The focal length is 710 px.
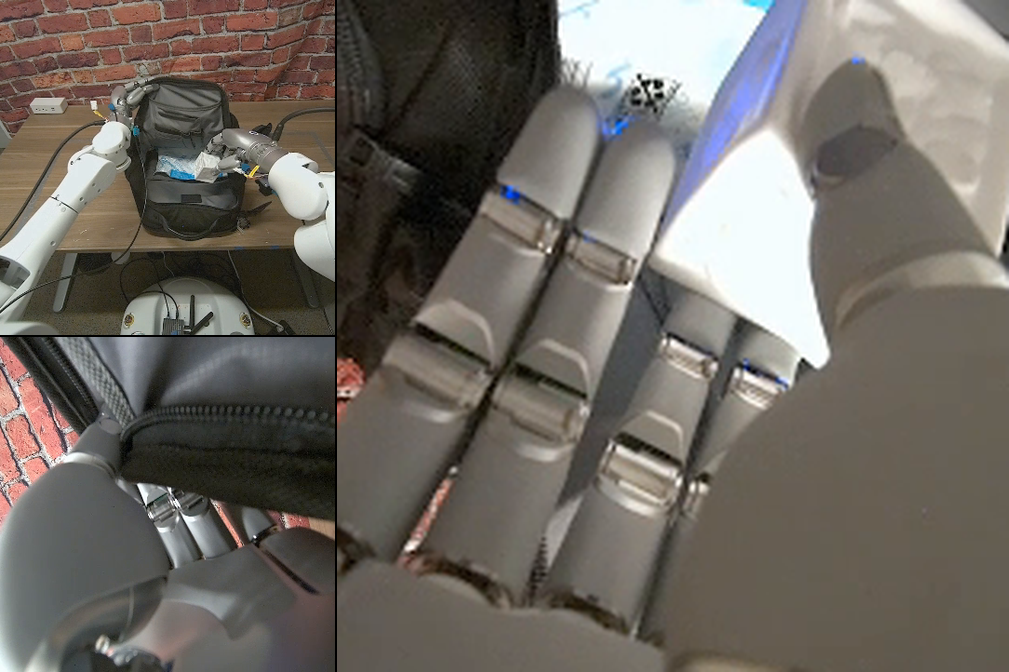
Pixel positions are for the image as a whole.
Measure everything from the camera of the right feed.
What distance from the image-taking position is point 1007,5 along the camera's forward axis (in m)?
0.278

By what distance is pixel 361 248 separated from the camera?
287mm

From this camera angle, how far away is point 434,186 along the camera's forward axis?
0.834 ft

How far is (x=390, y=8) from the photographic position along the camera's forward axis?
0.205m

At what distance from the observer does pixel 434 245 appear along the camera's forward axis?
273 millimetres

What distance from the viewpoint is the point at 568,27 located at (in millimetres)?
257

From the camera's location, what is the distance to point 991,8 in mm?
281

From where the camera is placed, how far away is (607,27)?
0.260 m

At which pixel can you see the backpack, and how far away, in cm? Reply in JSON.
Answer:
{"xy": [399, 33], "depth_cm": 21.0}
